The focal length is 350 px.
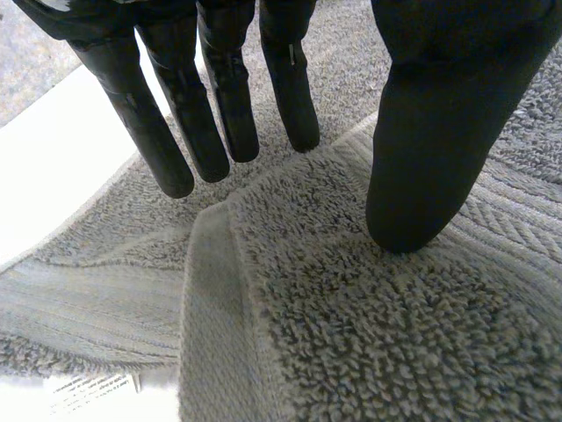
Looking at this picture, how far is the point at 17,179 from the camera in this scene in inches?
16.29

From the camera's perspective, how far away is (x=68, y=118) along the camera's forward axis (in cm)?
46.0

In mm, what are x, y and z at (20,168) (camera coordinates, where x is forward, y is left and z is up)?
(429, 328, 57)

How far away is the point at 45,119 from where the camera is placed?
483mm

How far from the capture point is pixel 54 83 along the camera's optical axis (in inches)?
21.11

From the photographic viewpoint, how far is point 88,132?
421 millimetres

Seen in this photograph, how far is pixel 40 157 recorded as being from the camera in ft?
1.395

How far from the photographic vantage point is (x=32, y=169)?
0.416 m

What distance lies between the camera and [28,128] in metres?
0.484

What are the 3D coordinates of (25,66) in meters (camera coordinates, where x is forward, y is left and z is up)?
(0.508, 0.382, 0.219)

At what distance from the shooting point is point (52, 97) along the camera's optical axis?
20.36 inches
